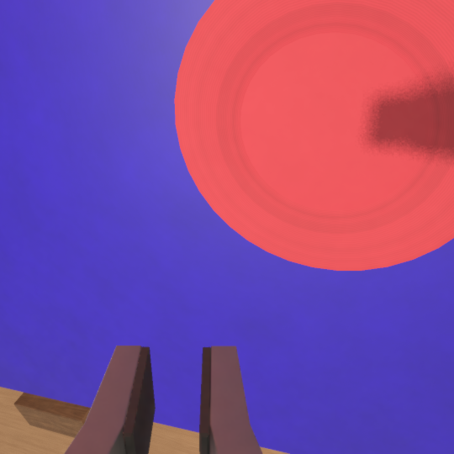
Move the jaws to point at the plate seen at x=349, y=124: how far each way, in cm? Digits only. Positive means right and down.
[9.2, -2.1]
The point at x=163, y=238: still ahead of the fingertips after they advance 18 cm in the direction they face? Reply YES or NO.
YES
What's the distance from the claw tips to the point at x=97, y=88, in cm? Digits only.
27.0
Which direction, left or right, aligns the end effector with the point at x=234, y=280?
right
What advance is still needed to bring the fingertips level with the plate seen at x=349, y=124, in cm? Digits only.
18.0
